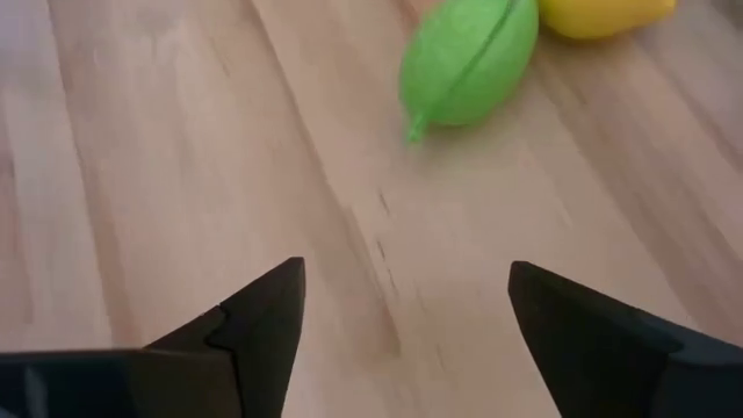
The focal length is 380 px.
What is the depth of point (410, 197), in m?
0.18
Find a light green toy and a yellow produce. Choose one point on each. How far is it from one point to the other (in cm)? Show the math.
Light green toy: pixel (468, 53), depth ≈ 14.8 cm
Yellow produce: pixel (584, 19), depth ≈ 16.0 cm
Offset across the image ≈ 5.8 cm
Depth offset = 16.0 - 14.8 = 1.2 cm
Total distance = √(offset across the image² + depth offset²) = √(5.8² + 1.2²) = 5.9 cm
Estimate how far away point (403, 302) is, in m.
0.17
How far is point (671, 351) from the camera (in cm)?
6.0
